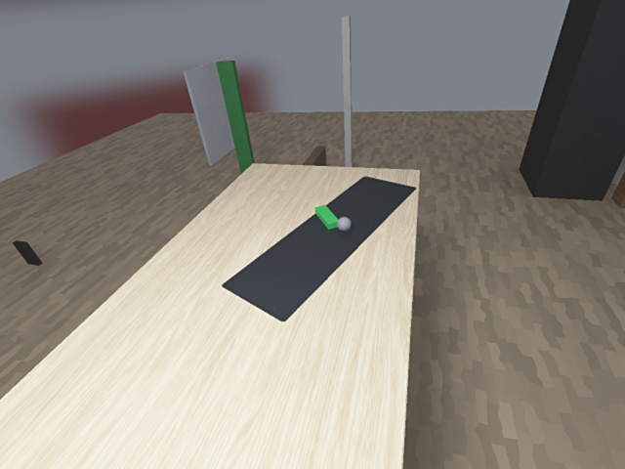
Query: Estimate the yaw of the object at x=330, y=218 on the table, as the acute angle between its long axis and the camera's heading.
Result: 18°
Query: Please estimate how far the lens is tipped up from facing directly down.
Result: 55°
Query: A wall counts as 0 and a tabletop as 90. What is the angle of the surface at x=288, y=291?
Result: 90°
